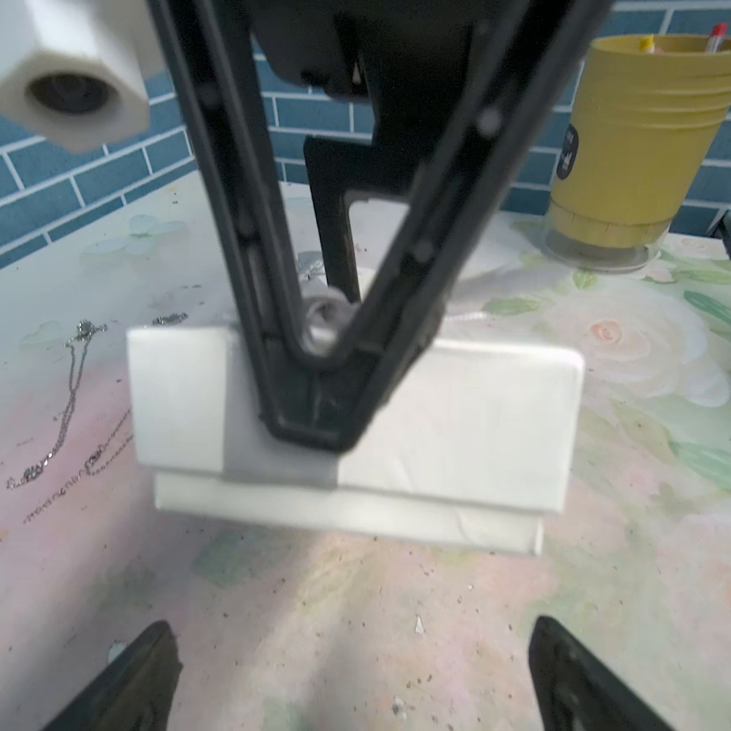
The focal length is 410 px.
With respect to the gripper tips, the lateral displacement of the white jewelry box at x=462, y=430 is 18 millimetres to the right.
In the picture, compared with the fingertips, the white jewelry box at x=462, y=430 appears higher.
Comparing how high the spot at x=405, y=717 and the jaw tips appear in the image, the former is lower.
